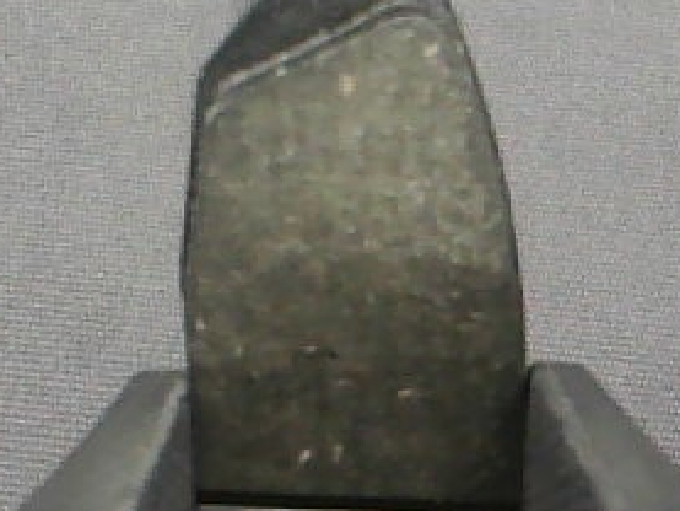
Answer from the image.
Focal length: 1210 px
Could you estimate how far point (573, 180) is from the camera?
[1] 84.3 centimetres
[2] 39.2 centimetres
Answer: 2
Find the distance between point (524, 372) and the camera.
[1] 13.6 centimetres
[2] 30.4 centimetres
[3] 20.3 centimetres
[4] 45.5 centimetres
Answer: 1
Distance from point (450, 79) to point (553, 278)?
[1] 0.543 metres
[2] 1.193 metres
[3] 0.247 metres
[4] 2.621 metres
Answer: 3
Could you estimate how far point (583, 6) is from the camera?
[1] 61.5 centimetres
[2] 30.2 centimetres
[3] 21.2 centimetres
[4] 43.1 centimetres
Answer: 4
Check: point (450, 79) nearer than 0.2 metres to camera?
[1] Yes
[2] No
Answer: 1
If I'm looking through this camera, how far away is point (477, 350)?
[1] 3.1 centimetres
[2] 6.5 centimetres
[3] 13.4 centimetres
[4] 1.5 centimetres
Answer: 3
